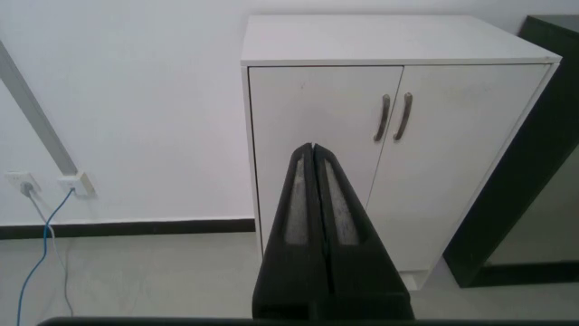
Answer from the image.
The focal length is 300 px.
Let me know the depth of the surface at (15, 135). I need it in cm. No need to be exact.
Approx. 84 cm
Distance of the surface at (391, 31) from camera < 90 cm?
Yes
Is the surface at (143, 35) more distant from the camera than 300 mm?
Yes
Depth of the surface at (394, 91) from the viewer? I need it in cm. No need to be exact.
Approx. 51 cm
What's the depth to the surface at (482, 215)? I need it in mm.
Approx. 860 mm
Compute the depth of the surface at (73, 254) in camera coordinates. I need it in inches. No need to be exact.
Approx. 43 in
